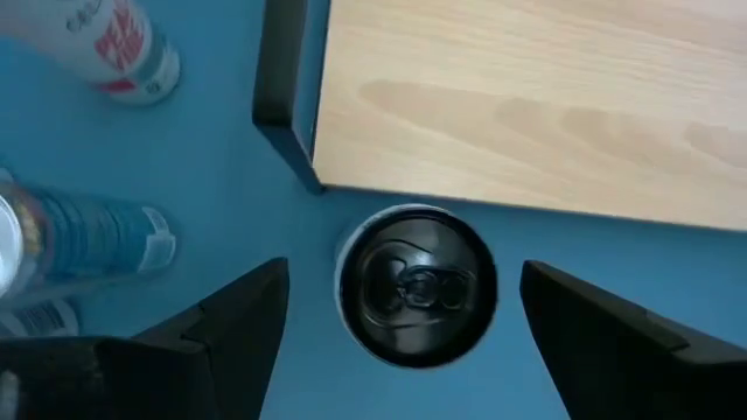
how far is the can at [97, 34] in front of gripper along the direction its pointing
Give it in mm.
Approx. 104 mm

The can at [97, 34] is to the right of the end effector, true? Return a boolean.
False

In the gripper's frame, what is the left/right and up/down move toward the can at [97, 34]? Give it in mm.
Left: 147 mm, then up: 73 mm

